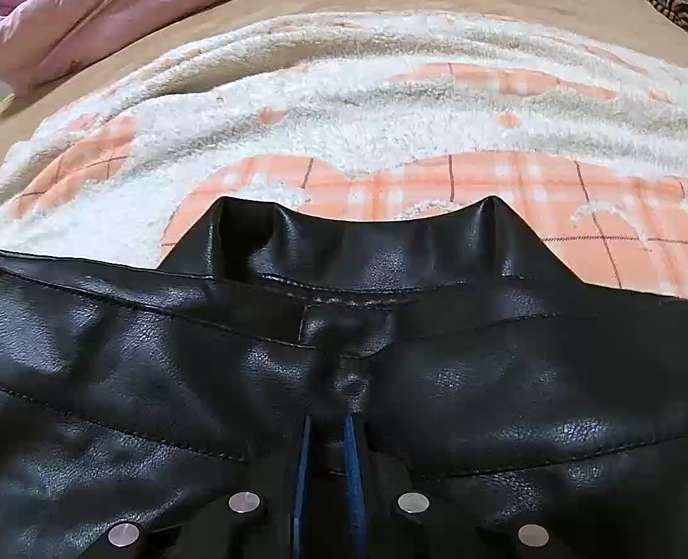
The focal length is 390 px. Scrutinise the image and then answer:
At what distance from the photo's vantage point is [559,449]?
0.085 metres

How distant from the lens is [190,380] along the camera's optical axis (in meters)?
0.110

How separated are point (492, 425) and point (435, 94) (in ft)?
0.698

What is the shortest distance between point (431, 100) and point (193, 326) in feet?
0.648

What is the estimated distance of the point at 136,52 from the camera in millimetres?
510

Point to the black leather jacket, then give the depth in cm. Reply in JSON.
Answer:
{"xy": [141, 372], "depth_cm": 10.9}

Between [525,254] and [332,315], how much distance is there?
0.243ft

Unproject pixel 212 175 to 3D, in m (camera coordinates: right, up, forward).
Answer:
(-0.080, 0.066, 0.225)

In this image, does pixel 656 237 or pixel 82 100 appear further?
pixel 82 100

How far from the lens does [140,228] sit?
0.683 ft

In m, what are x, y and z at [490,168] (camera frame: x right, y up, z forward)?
(0.076, 0.060, 0.189)

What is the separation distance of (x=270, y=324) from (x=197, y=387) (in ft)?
0.105

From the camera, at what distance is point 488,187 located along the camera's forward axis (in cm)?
18.1

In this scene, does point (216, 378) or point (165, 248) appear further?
point (165, 248)

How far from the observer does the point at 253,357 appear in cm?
11.9

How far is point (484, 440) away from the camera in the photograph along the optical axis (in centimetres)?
9.1

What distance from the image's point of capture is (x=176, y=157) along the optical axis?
0.770ft

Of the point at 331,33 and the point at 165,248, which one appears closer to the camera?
the point at 165,248
